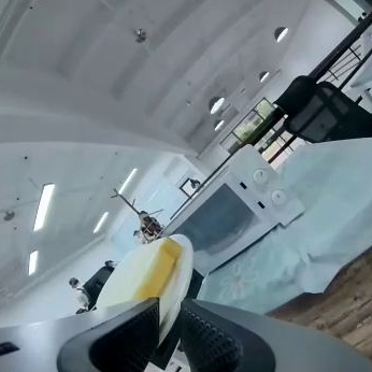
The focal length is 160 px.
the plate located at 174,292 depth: 4 inches.
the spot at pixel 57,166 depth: 116 inches.
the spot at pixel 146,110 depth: 149 inches.
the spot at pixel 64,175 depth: 127 inches.
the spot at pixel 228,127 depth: 255 inches.
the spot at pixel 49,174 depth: 113 inches.
